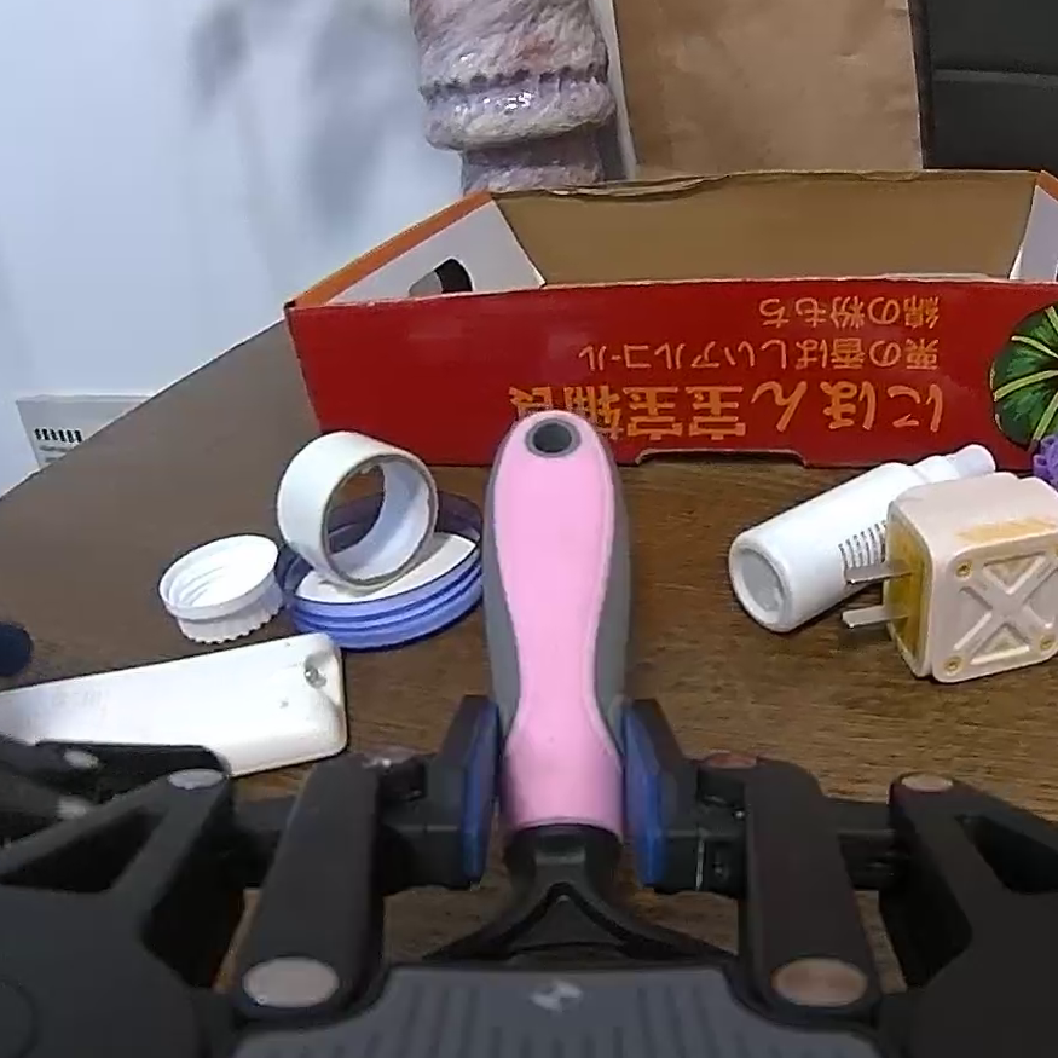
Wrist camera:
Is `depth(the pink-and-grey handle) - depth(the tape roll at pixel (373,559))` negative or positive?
Negative.

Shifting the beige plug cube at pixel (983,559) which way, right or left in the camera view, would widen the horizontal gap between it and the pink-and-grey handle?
Right.

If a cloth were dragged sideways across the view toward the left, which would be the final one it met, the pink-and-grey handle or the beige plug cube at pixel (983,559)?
The pink-and-grey handle.

